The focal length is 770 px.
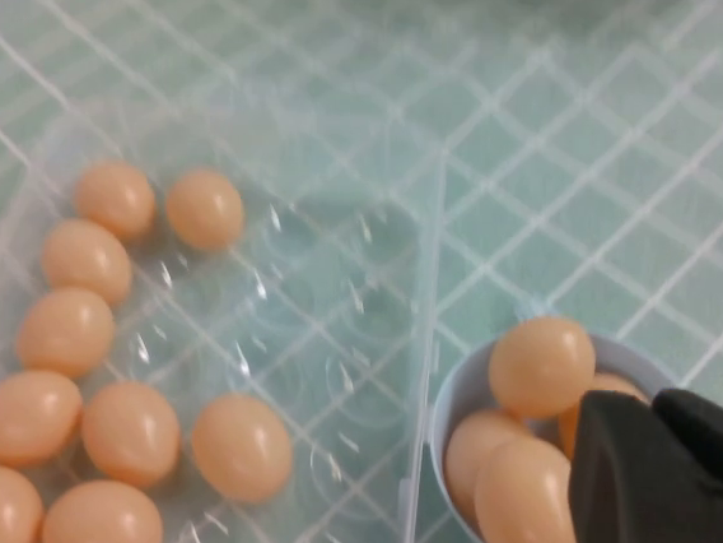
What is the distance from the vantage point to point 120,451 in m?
0.34

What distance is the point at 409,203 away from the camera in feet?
1.55

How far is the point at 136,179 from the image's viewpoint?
17.90 inches

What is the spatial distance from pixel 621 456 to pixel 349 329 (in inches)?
13.38

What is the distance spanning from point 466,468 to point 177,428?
0.456ft

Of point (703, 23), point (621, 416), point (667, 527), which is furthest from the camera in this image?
point (703, 23)

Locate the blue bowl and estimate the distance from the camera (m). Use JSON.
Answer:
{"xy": [452, 393], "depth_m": 0.351}

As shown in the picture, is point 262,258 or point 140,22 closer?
point 262,258

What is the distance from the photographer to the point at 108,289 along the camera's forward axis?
1.349 feet

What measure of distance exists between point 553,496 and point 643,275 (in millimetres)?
186

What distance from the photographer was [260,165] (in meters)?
0.50

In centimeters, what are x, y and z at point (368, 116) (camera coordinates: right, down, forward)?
(0.5, -10.4, 52.2)

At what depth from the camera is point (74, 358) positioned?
37.5 centimetres

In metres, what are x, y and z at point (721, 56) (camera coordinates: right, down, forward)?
(0.246, -0.147, 0.540)

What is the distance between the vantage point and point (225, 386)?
1.322 feet

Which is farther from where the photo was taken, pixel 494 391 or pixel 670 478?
pixel 494 391

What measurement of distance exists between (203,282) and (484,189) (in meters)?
0.18

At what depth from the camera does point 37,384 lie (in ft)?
1.18
